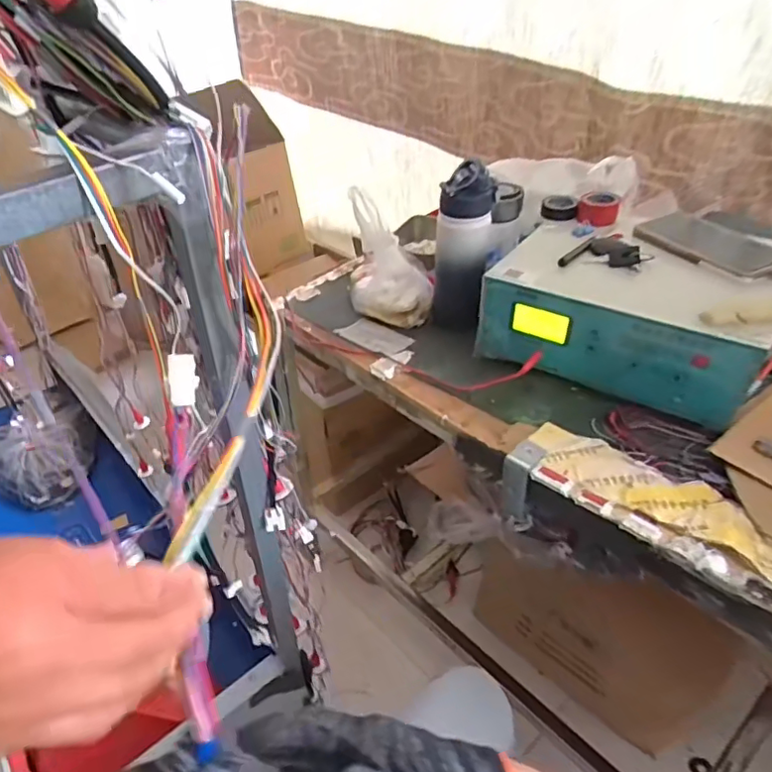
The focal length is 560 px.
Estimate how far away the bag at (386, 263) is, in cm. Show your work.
Edges: (365, 191), (368, 318)
Real span ≈ 19.9 cm
Span in pixels = √((368 - 365)² + (318 - 191)²) = 127 px
Depth = focal length · real span / span in pixels = 560 · 19.9 / 127 = 87.7 cm
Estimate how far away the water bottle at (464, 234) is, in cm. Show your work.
Edges: (470, 158), (455, 328)
Real span ≈ 24.3 cm
Span in pixels = √((470 - 455)² + (328 - 158)²) = 171 px
Depth = focal length · real span / span in pixels = 560 · 24.3 / 171 = 79.6 cm
